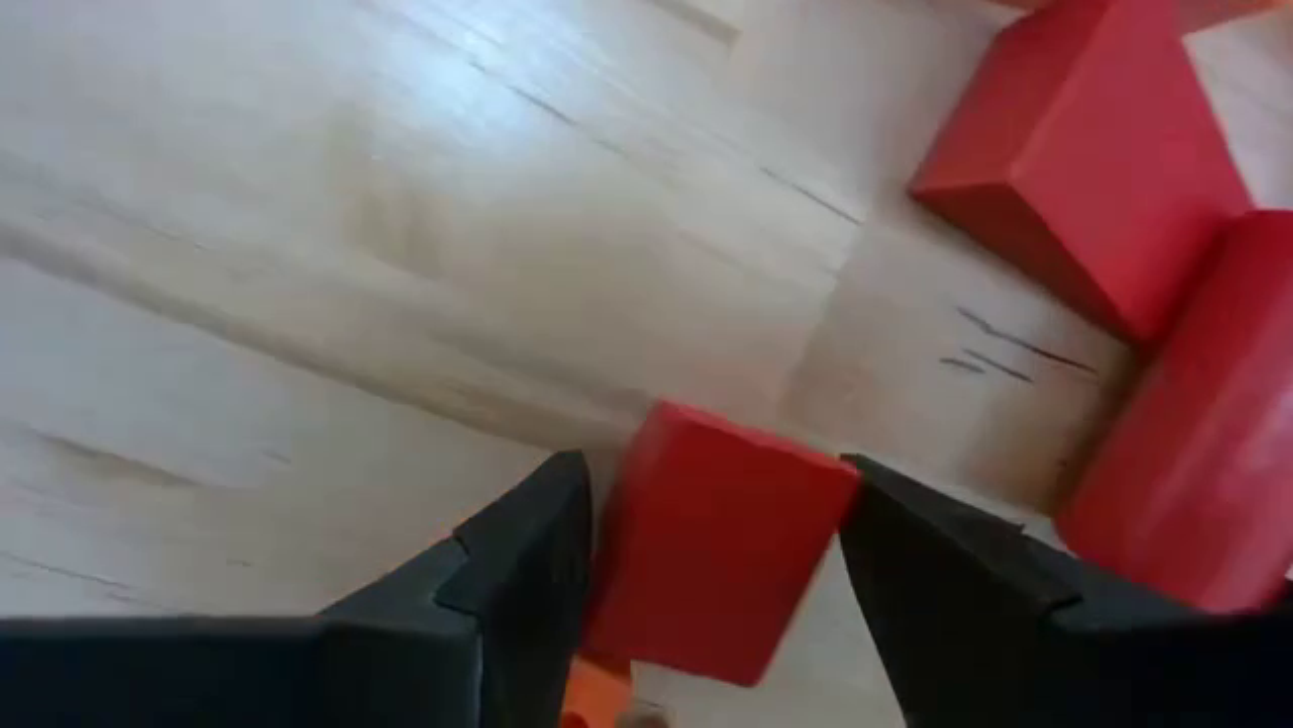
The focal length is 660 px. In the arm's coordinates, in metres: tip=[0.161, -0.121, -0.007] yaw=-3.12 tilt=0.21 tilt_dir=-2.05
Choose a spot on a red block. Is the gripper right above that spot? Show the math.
Red block: pixel (730, 502)
Where the gripper would land: (717, 478)
Gap right in the picture ≈ -0.003 m
Gap up in the picture ≈ 0.004 m
Picture right, in the arm's axes = (cos(yaw), sin(yaw)) = (cos(-3.12), sin(-3.12)) = (-1.000, -0.022)
Picture up, in the arm's axes = (-sin(yaw), cos(yaw)) = (0.022, -1.000)
Move = gap right · picture right + gap up · picture up = -0.003 · (-1.000, -0.022) + 0.004 · (0.022, -1.000) = (0.003, -0.004) m
Target = tip + move = (0.161, -0.121) + (0.003, -0.004) = (0.164, -0.125) m
Length of the move = √(0.003² + (-0.004)²) = 0.005 m
Lined up (within 0.02 m)? 0.005 < 0.02, so yes
